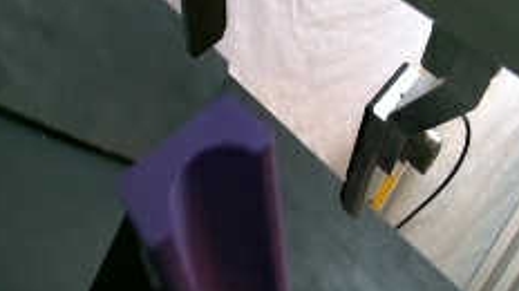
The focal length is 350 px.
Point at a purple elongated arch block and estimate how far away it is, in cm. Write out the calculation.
Location: (204, 207)
Opposite edges: (162, 283), (281, 215)
Size in pixels = √((281 - 162)² + (283 - 215)²) = 137 px
Physical size ≈ 6.1 cm
Distance = focal length · physical size / size in pixels = 350 · 6.1 / 137 = 15.6 cm
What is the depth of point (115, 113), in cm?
43.6
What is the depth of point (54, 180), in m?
0.315
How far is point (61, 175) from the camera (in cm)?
32.9
